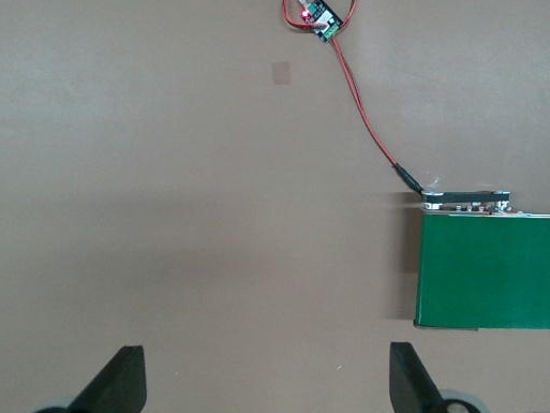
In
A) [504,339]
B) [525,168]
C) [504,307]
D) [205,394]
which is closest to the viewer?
[504,307]

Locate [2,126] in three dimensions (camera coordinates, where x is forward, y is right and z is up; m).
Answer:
(0.605, -0.387, 0.115)

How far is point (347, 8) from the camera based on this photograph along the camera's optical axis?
53.9cm

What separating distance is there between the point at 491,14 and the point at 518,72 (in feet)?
0.278

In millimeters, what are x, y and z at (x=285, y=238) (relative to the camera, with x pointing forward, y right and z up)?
(599, 16, -46)

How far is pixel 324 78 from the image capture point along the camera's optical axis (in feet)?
1.831

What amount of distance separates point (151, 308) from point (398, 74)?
489 mm

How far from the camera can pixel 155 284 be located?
0.626m

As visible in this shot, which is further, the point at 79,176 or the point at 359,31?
the point at 79,176

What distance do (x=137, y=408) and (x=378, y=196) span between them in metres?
0.481

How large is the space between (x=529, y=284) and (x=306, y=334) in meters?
0.311

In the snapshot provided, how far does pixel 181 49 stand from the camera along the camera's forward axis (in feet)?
1.860

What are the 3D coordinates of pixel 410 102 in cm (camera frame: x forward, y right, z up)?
(55.4, 18.4, 14.2)

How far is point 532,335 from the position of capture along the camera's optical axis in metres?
0.593

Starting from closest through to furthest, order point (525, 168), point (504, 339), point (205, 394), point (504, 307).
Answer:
point (504, 307) → point (525, 168) → point (504, 339) → point (205, 394)

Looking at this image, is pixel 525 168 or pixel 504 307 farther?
pixel 525 168

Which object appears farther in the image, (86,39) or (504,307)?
(86,39)

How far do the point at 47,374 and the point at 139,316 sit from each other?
0.180 metres

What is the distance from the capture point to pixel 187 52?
1.860ft

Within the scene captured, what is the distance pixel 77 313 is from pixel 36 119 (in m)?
0.291

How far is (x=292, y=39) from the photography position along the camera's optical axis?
1.813ft

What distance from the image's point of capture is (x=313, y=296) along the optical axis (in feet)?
2.003

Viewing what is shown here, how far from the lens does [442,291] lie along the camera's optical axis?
525mm
